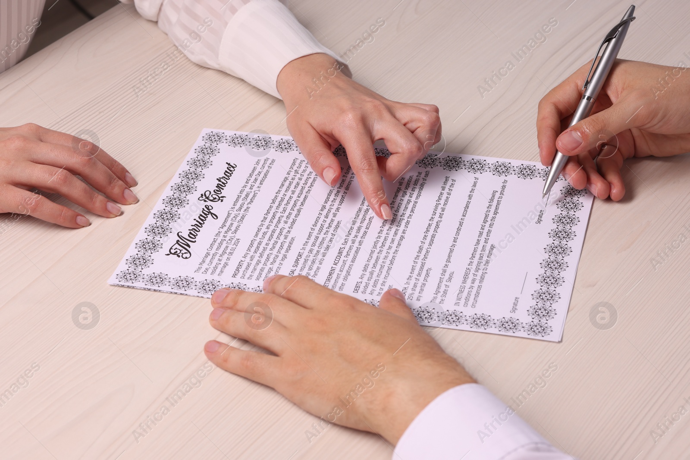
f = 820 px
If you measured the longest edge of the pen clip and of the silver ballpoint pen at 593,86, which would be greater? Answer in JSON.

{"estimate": "silver ballpoint pen"}

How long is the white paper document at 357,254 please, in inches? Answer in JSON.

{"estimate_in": 10.9}

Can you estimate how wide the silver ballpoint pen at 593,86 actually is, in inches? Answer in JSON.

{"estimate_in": 0.4}

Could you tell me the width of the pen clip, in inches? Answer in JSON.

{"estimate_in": 0.2}

